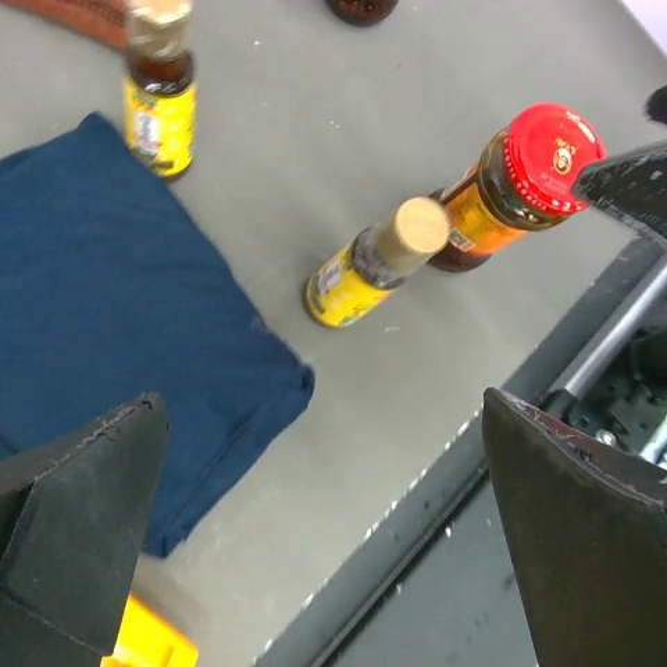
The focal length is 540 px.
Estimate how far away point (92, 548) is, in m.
0.10
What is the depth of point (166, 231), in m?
0.35
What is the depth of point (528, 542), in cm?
11.4
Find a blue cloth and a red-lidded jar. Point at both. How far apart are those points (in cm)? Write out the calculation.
Blue cloth: pixel (47, 291), depth ≈ 31.3 cm
Red-lidded jar: pixel (513, 193), depth ≈ 30.5 cm
Difference in the image plane ≈ 27.2 cm
Depth difference = 31.3 - 30.5 = 0.8 cm
Total distance = √(difference in the image plane² + depth difference²) = √(27.2² + 0.8²) = 27.2 cm
